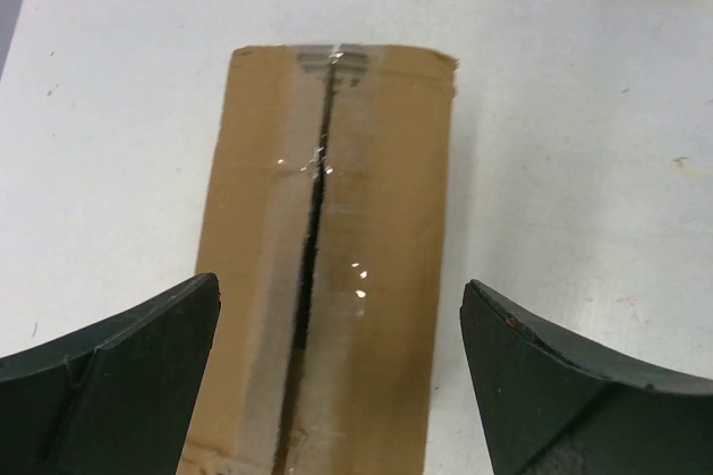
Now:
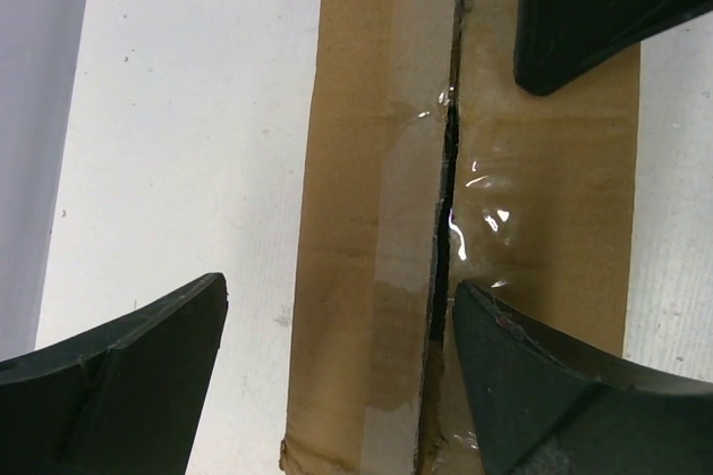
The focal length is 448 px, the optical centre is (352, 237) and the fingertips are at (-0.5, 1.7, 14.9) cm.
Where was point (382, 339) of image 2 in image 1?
[256, 344]
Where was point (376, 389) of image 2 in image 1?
[249, 385]
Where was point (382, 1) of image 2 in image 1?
[273, 82]
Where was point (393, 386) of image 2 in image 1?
[263, 381]
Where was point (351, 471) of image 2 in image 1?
[226, 456]
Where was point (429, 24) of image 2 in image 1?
[306, 103]
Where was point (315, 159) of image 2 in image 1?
[214, 198]
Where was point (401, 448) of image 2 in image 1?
[267, 434]
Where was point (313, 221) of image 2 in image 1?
[208, 250]
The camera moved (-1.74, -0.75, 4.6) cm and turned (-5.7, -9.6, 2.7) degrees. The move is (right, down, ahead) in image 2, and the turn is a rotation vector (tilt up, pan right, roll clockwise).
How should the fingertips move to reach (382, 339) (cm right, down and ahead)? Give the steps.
Match in image 1: (256, 344)
Lens distortion: small
Without the rotation = (256, 344) rotated by (5.7, 9.6, -2.7) degrees = (337, 299)
Parallax in x = 337 - 382 = -45 px
Pixels from centre = 337 - 352 = -15 px
Depth = (focal length * move right - pixels from centre * move ahead) / parallax = (448 * (-1.74) - (-15) * 4.6) / (-45) = (-779.52 - (-69)) / (-45) = -710.52 / (-45) = 15.8 cm
Right of the camera = (x - centre x) * depth / focal length = (382 - 352) * 15.8 / 448 = 1.1 cm
Down from the camera = (y - centre y) * depth / focal length = (339 - 237) * 15.8 / 448 = 3.6 cm
From the fingertips = (right, down, depth) - fingertips = (1.1, 3.6, 15.8) - (-0.5, 1.7, 14.9) = (1.6, 1.9, 0.9) cm
Between the fingers? no
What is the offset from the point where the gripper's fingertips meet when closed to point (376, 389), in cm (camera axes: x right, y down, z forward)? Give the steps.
Match in image 1: (249, 385)
Lens distortion: small
Without the rotation = (249, 385) rotated by (5.7, 9.6, -2.7) degrees = (333, 337)
Parallax in y = 337 - 389 = -52 px
Pixels from centre = 337 - 237 = 100 px
Depth = (focal length * move down - pixels from centre * move ahead) / parallax = (448 * (-0.75) - 100 * 4.6) / (-52) = (-336 - 460) / (-52) = -796 / (-52) = 15.3 cm
Right of the camera = (x - centre x) * depth / focal length = (376 - 352) * 15.3 / 448 = 0.8 cm
Down from the camera = (y - centre y) * depth / focal length = (389 - 237) * 15.3 / 448 = 5.2 cm
From the fingertips = (right, down, depth) - fingertips = (0.8, 5.2, 15.3) - (-0.5, 1.7, 14.9) = (1.3, 3.5, 0.4) cm
Between the fingers? no
